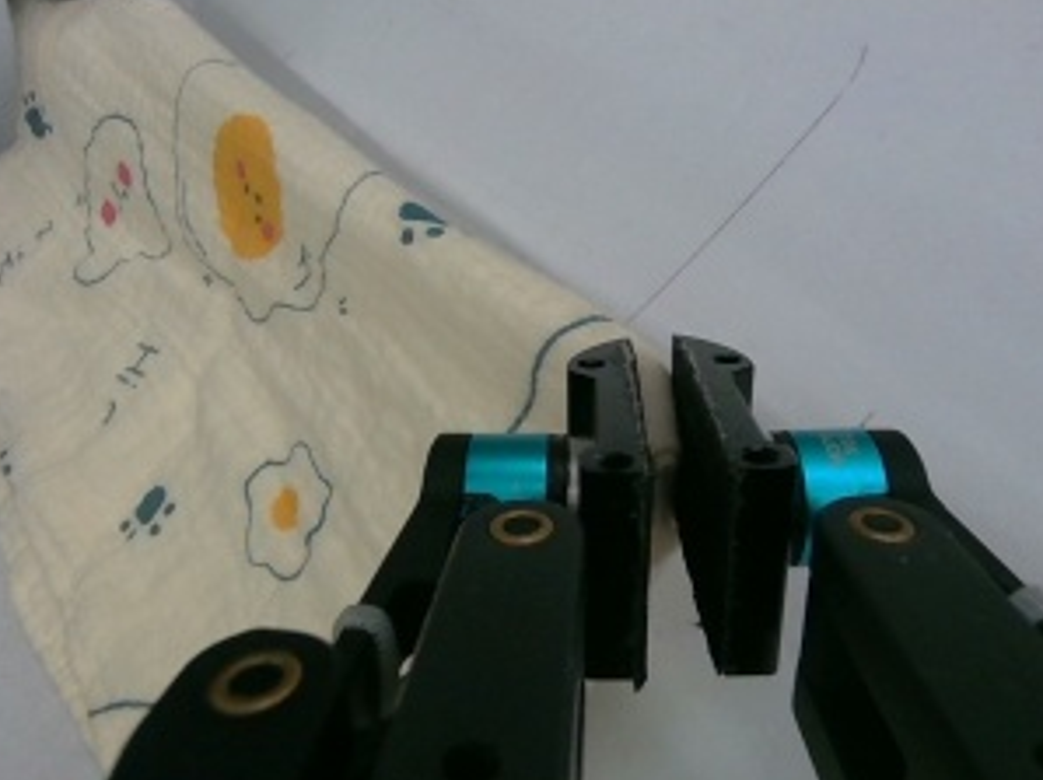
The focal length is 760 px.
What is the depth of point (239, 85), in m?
0.221
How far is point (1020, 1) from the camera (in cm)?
17.8
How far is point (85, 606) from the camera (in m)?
0.186
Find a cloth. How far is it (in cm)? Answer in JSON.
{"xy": [225, 323], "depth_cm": 21.7}
